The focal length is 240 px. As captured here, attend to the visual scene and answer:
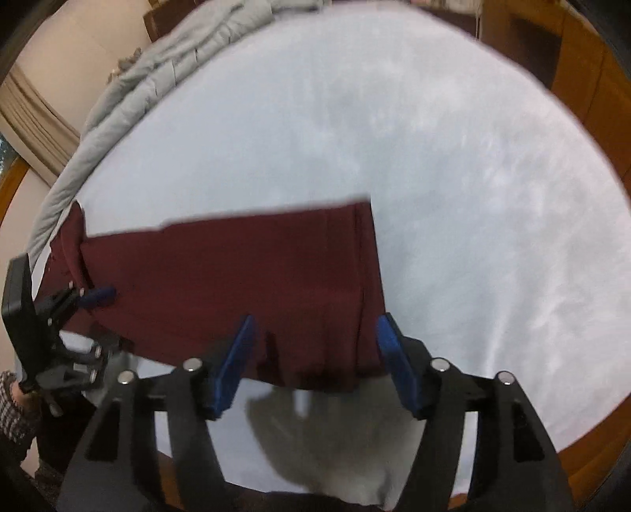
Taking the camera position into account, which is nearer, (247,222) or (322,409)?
(322,409)

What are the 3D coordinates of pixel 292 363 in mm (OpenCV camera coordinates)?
(-16, 67, 146)

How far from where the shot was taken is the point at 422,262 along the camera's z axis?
0.158 meters

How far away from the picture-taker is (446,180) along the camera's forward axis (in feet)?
0.585

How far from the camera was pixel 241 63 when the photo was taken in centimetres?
53.3

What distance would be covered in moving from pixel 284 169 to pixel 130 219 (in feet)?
0.976

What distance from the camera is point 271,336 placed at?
6.10 inches

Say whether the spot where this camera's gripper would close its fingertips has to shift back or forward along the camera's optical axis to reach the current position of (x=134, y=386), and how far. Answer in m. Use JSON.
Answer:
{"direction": "back", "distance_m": 0.072}

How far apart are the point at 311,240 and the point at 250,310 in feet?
0.223

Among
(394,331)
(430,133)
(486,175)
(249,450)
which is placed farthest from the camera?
(430,133)

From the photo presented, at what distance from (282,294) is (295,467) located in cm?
13.4

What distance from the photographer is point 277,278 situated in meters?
0.172

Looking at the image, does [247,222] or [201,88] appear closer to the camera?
[247,222]

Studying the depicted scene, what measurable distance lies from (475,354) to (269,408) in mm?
148

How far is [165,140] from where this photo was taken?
1.358 ft

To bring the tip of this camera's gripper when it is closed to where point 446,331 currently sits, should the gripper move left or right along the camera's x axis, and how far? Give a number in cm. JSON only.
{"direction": "right", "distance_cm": 8.3}

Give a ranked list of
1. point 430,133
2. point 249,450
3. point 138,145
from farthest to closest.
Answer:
point 138,145, point 430,133, point 249,450

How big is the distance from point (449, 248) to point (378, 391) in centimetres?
11.1

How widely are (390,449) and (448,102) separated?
36.1 cm

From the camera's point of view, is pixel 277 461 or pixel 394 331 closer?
pixel 394 331

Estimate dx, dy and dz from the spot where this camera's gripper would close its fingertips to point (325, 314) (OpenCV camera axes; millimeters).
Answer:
(5, -2, 22)

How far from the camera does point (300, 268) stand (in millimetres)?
171

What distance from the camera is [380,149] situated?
21.3 centimetres

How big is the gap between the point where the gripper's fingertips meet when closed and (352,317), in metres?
0.030

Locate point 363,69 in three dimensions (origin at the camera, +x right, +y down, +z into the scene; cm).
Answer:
(7.9, -32.3, 31.0)

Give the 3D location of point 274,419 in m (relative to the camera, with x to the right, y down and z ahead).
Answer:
(-0.031, 0.117, 0.148)

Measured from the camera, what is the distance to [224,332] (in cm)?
16.8
